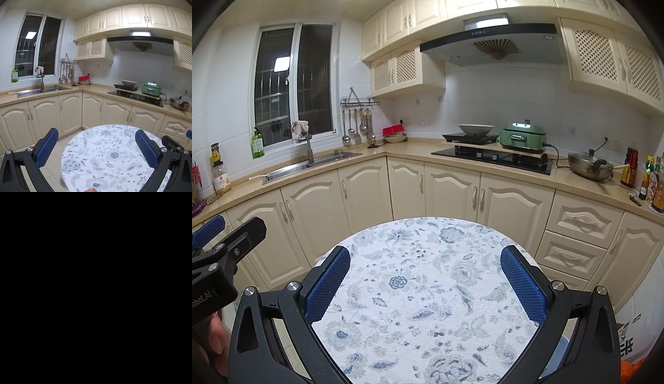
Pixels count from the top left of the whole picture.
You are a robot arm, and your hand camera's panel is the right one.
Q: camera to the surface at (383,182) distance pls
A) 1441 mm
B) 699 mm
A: A) 1441 mm
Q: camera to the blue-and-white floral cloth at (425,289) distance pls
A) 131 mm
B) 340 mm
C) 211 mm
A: B) 340 mm
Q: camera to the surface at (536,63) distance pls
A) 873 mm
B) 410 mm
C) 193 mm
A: A) 873 mm
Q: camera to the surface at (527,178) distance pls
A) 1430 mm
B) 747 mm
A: B) 747 mm
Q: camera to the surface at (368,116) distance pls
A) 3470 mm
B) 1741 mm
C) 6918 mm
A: B) 1741 mm
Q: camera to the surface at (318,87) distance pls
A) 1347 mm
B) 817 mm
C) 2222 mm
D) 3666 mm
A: A) 1347 mm
